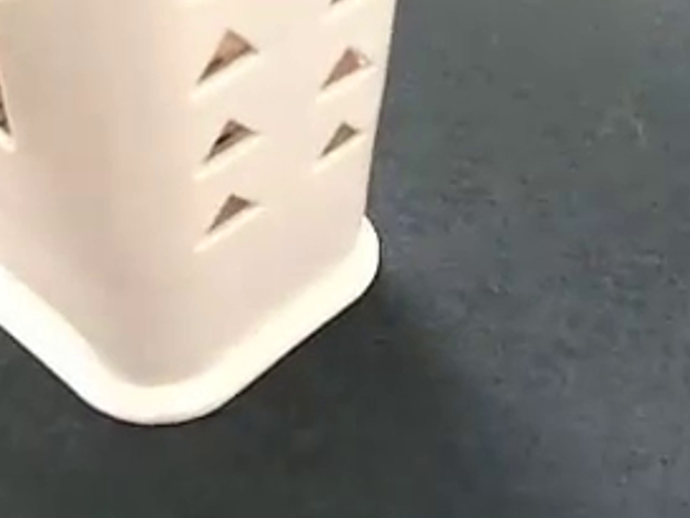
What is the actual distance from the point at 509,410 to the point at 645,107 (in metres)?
0.100

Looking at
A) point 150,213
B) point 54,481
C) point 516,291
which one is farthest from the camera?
point 516,291

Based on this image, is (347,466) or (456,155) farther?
(456,155)

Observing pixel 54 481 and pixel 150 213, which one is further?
pixel 54 481

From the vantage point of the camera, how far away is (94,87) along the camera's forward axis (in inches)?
6.21

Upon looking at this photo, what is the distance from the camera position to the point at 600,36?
0.299 m

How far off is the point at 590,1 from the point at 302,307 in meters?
0.135

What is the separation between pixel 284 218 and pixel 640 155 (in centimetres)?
10.7

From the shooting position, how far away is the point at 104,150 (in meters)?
0.167

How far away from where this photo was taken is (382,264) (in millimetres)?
244

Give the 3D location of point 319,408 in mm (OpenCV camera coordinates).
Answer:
(-5, 28, 219)

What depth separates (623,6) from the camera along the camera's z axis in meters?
0.309

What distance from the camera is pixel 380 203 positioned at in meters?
0.255

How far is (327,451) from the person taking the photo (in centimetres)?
21.3

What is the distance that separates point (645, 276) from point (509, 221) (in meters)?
0.033

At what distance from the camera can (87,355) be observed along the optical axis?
216mm

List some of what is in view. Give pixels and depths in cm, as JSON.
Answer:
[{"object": "basket", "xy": [142, 69], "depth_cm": 15.6}]

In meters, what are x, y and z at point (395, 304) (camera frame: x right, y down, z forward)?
(0.010, 0.009, 0.237)
